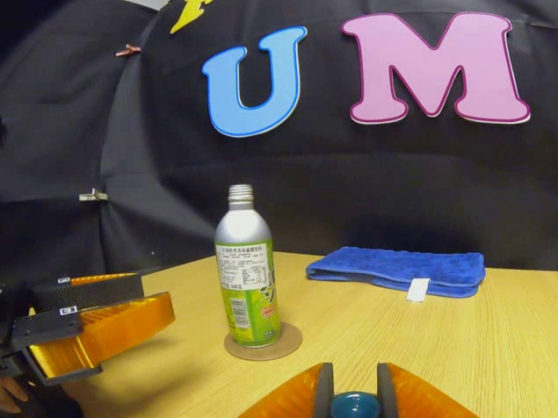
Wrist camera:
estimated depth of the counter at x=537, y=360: 160 mm
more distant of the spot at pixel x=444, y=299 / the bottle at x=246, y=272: the spot at pixel x=444, y=299
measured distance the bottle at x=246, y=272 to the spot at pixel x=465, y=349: 274 mm
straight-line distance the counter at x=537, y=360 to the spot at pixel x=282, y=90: 765 mm
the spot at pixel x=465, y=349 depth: 233 mm
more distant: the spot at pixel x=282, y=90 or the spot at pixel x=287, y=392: the spot at pixel x=282, y=90
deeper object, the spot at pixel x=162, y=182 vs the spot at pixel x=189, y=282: the spot at pixel x=162, y=182
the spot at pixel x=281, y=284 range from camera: 578 mm
